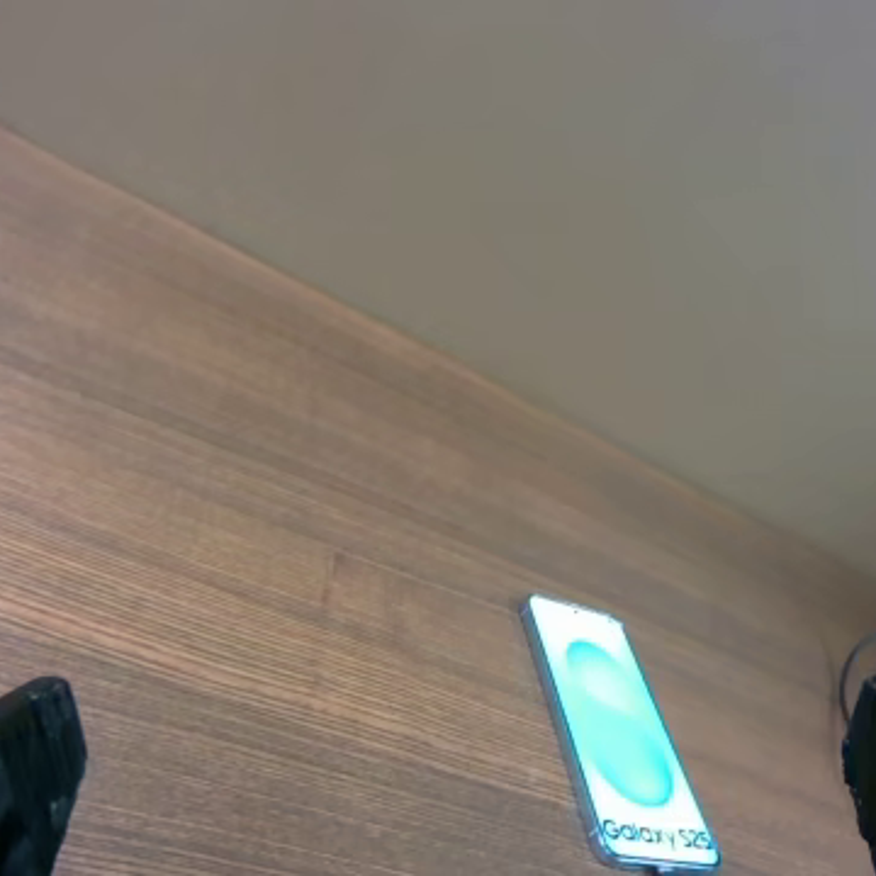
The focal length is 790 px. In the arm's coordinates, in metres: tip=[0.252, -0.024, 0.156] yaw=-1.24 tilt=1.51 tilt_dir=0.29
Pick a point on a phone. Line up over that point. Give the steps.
Phone: at (646, 823)
Going straight down, the gripper lands: below the image
Error right in the image: about 0.194 m
Error up in the image: about 0.148 m
Image right, in the arm's axes = (cos(yaw), sin(yaw)) = (cos(-1.24), sin(-1.24)) = (0.325, -0.946)
Image up, in the arm's axes = (-sin(yaw), cos(yaw)) = (0.946, 0.325)
Move = error right * image right + error up * image up = 0.194 * (0.325, -0.946) + 0.148 * (0.946, 0.325) = (0.203, -0.135) m
Target = tip + move = (0.252, -0.024) + (0.203, -0.135) = (0.455, -0.159) m
Distance to move = sqrt(0.203^2 + (-0.135)^2) = 0.244 m
Lined up before moving (within 0.02 m)? 0.244 >= 0.02, so no
